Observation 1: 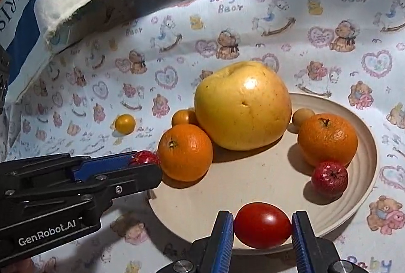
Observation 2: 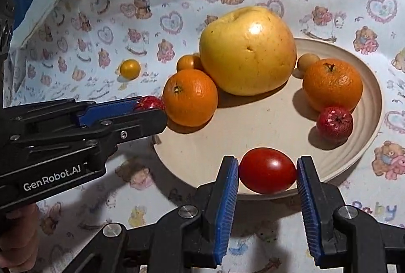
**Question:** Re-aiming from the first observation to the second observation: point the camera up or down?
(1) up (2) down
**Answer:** 2

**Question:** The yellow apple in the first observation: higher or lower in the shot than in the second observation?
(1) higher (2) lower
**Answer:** 2

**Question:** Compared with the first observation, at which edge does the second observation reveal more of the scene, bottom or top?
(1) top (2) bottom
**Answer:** 2

